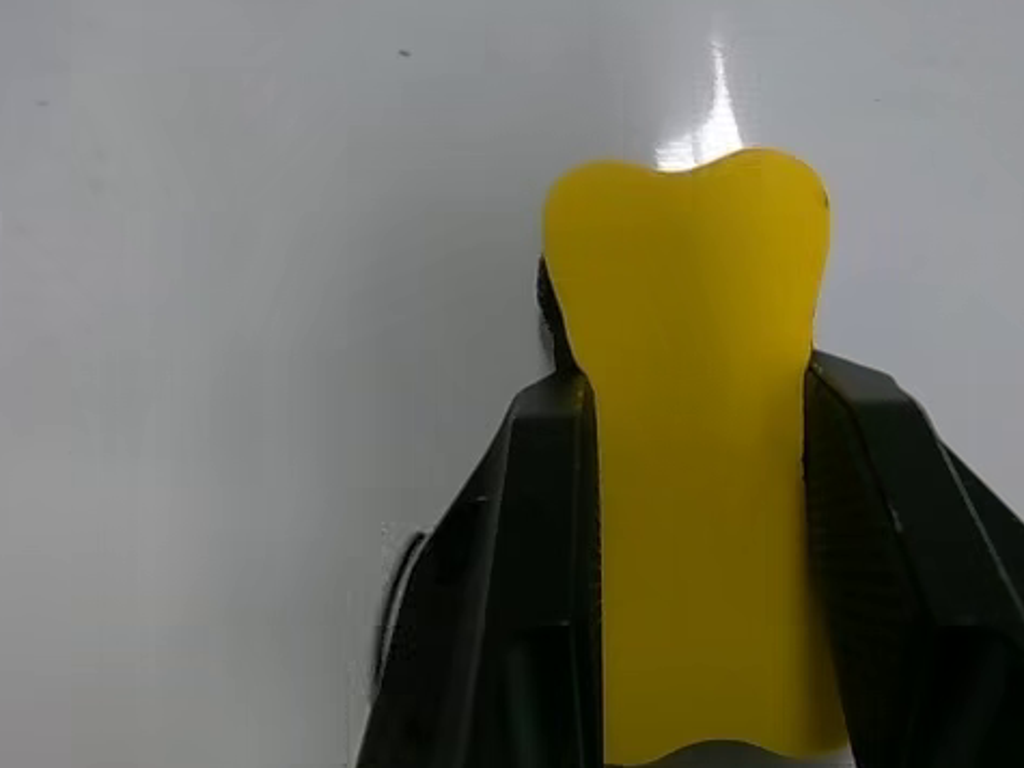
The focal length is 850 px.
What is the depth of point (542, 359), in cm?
11.7
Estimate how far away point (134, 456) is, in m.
0.114
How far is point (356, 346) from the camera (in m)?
0.118
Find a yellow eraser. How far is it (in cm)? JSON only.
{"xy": [693, 447], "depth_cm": 9.1}
